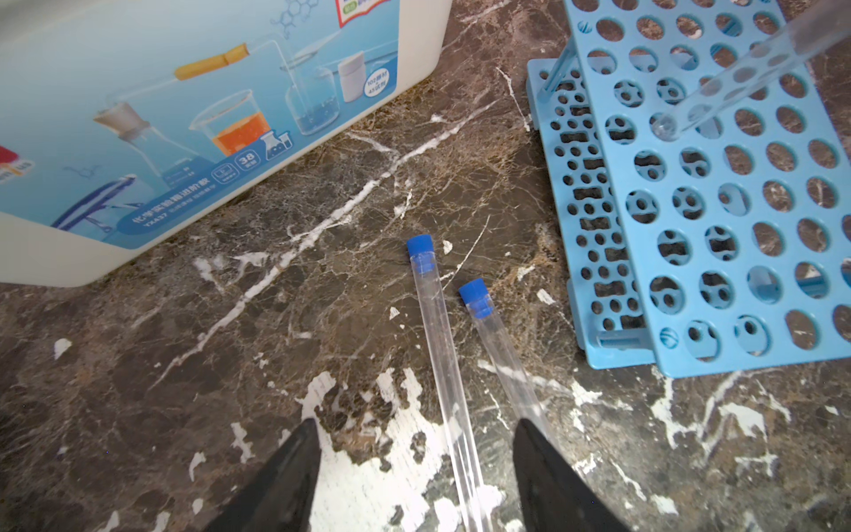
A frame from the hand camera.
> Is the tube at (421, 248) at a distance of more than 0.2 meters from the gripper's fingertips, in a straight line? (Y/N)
N
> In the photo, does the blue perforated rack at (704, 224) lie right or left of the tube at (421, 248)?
Right
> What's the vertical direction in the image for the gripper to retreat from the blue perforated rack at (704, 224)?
Down
